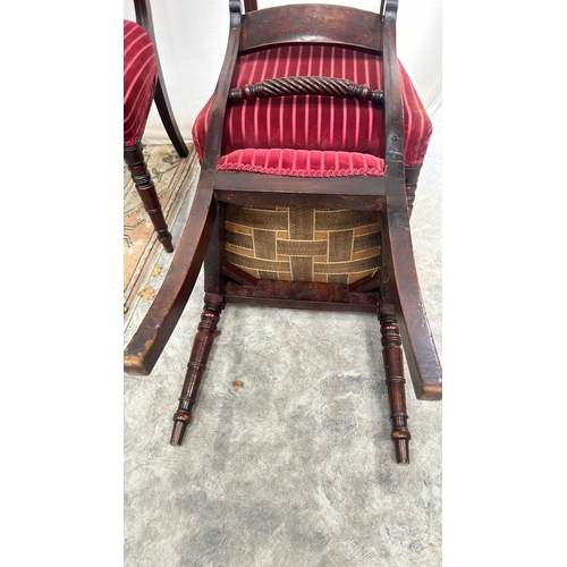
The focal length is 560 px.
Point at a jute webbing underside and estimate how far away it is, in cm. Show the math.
Pixel: (304, 244)
Edges: (226, 240), (380, 247)
Size in the image = sqrt((380 - 226)**2 + (247 - 240)**2) = 154 px
True size ~ 32.0 cm
Depth = focal length * true size / size in the image = 560 * 32.0 / 154 = 116.4 cm
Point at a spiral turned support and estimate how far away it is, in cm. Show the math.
Pixel: (306, 89)
Edges: (230, 90), (382, 91)
Size in the image = sqrt((382 - 230)**2 + (91 - 90)**2) = 152 px
True size ~ 28.2 cm
Depth = focal length * true size / size in the image = 560 * 28.2 / 152 = 103.9 cm
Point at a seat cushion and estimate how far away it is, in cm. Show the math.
Pixel: (313, 109)
Edges: (204, 107), (424, 111)
Size in the image = sqrt((424 - 204)**2 + (111 - 107)**2) = 220 px
True size ~ 44.6 cm
Depth = focal length * true size / size in the image = 560 * 44.6 / 220 = 113.5 cm
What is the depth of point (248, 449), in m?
1.24
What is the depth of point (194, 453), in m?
1.24
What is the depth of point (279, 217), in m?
1.12
